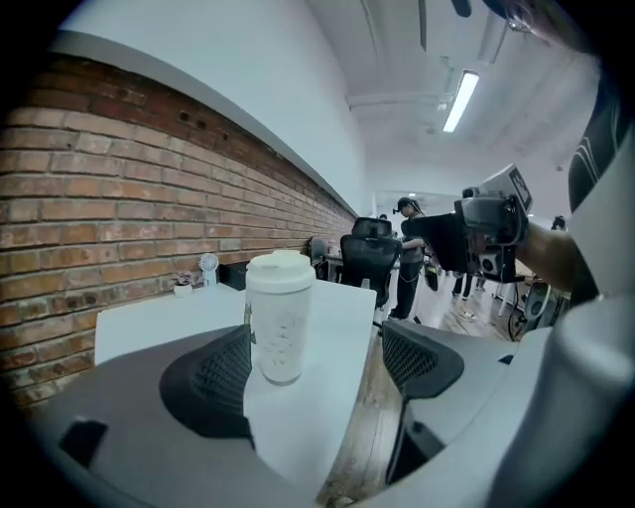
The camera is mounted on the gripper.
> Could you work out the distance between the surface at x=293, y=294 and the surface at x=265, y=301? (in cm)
Roughly 3.1 centimeters.
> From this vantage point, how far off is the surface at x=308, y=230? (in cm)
Roughly 124.2 centimeters.
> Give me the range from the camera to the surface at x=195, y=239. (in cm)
Roughly 45.3 centimeters.
